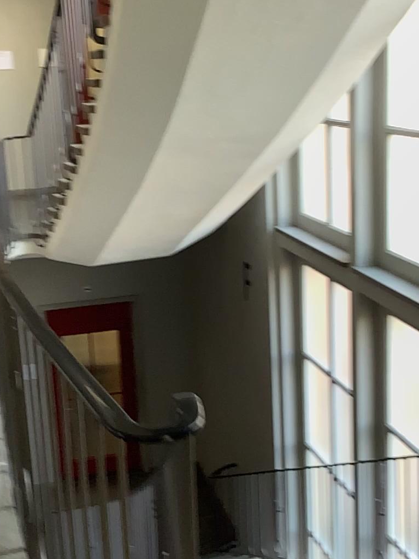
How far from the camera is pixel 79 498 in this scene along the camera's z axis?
6.18 ft

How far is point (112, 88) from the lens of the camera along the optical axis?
4669 millimetres

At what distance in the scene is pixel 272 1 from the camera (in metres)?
3.98

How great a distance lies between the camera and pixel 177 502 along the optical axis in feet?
5.41

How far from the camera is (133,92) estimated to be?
4.65m

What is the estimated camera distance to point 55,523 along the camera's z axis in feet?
6.78
